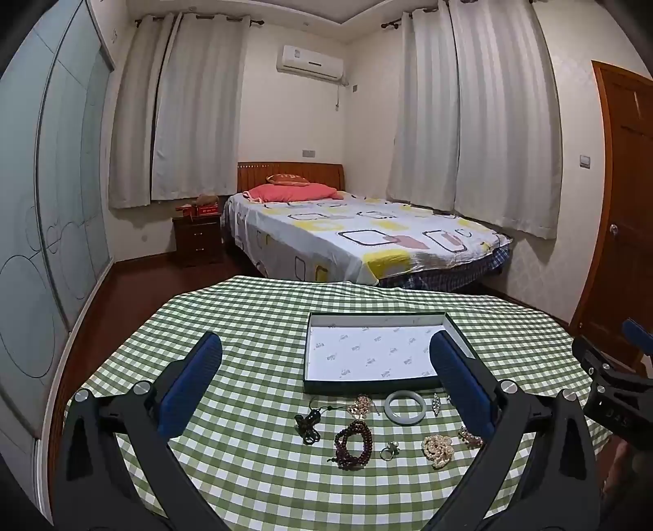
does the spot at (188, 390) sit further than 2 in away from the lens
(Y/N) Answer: Y
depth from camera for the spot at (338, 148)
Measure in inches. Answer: Approximately 120.5 in
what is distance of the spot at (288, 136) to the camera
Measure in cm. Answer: Approximately 266.1 cm
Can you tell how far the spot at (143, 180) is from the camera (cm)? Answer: Approximately 181.7 cm
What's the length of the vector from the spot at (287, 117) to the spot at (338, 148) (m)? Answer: Approximately 0.820 m
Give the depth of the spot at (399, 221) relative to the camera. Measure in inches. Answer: Approximately 60.8 in
